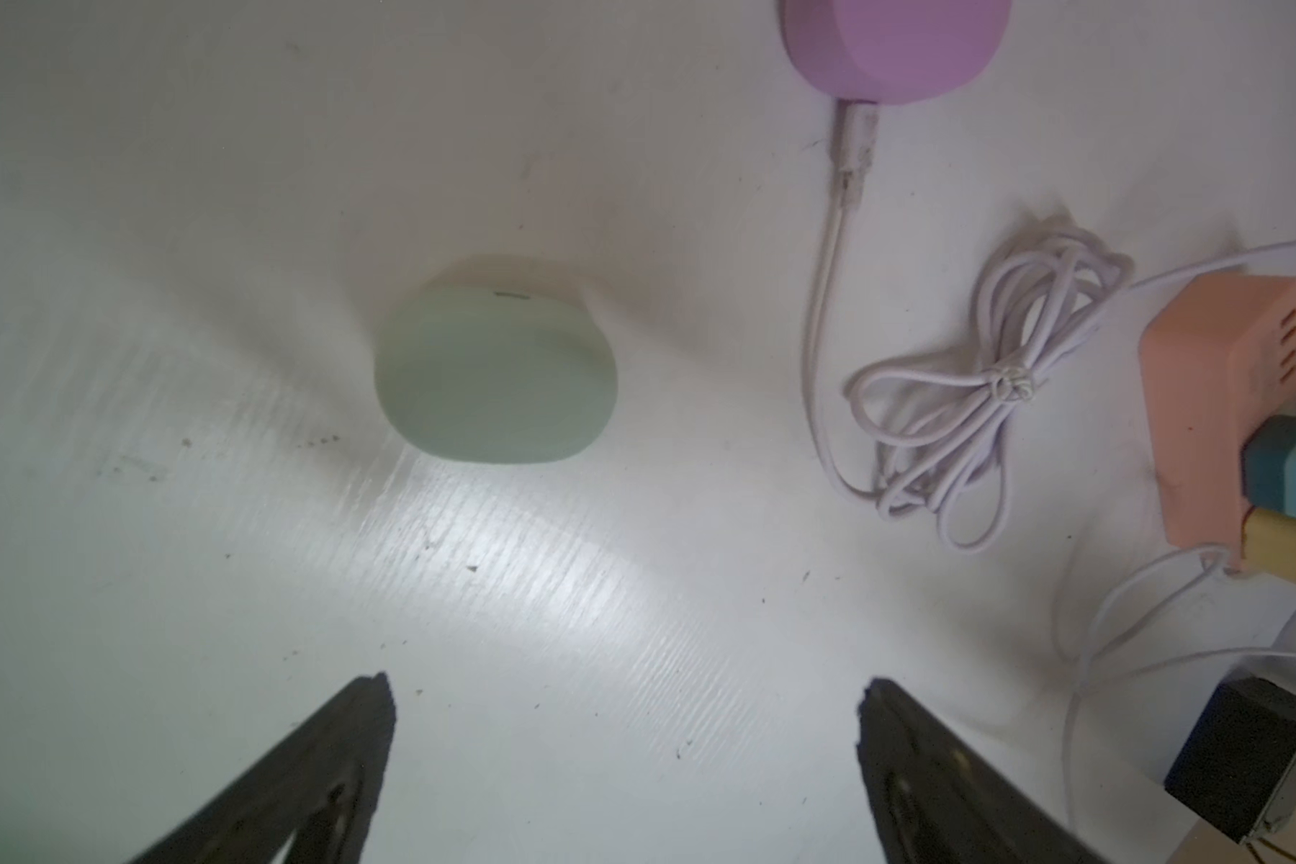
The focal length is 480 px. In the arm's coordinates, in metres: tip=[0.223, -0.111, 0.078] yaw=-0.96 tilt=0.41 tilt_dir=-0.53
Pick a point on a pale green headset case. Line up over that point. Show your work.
Pale green headset case: pixel (494, 366)
Where the gripper would land: (546, 535)
Gap right in the image ≈ -0.015 m
Gap up in the image ≈ 0.057 m
Image right, in the arm's axes = (cos(yaw), sin(yaw)) = (cos(-0.96), sin(-0.96)) = (0.574, -0.819)
Image up, in the arm's axes = (-sin(yaw), cos(yaw)) = (0.819, 0.574)
Move = gap right · image right + gap up · image up = -0.015 · (0.574, -0.819) + 0.057 · (0.819, 0.574) = (0.038, 0.045) m
Target = tip + move = (0.223, -0.111) + (0.038, 0.045) = (0.261, -0.066) m
Length of the move = √(0.038² + 0.045²) = 0.059 m
Lined up before moving (within 0.02 m)? 0.059 ≥ 0.02, so no
